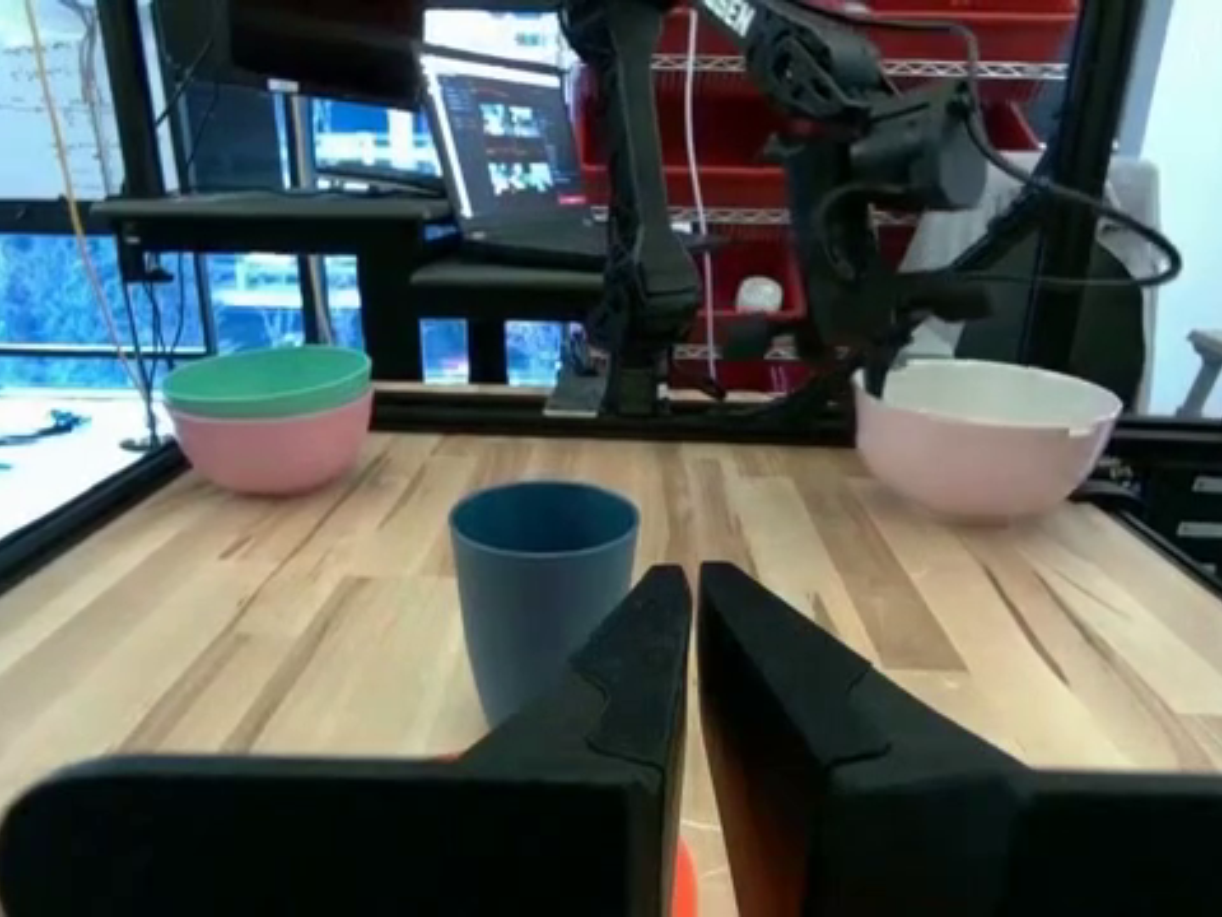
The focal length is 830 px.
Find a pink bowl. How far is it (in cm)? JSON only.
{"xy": [281, 457], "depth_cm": 59.2}
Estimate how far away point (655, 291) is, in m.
0.702
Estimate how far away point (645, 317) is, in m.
0.710
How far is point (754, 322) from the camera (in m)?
0.601
